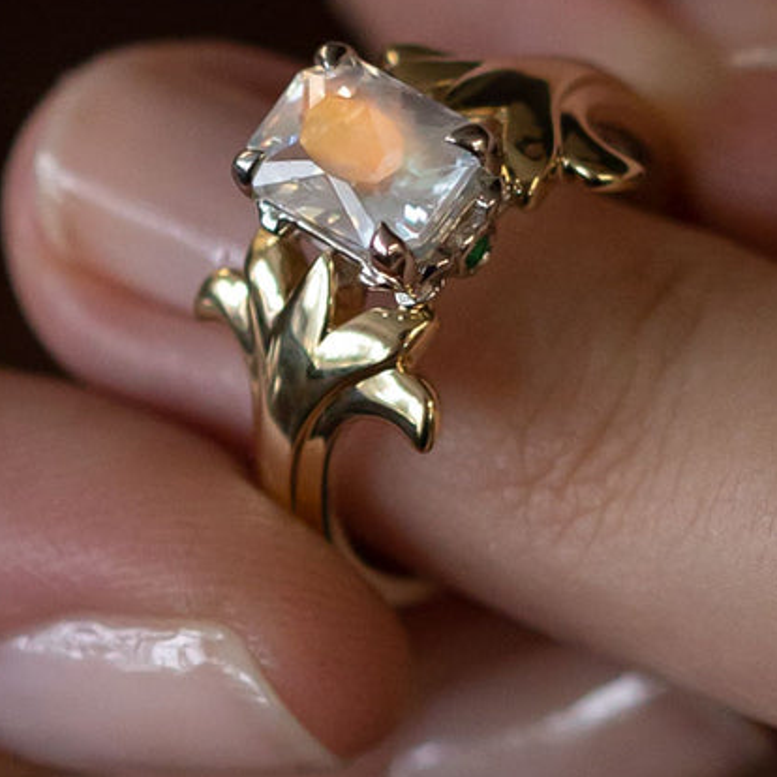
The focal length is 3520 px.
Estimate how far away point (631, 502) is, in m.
0.14
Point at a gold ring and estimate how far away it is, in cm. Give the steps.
Position in the image: (389, 237)
Opposite edges: (258, 473), (513, 60)
Span in pixels = √((513 - 258)² + (473 - 60)²) = 485 px
Real span ≈ 1.8 cm
Depth = focal length × real span / span in pixels = 3520 × 1.8 / 485 = 13.1 cm
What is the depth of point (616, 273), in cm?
13.7
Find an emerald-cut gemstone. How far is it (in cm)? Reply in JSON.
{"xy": [370, 173], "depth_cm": 12.7}
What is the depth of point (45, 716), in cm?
13.8
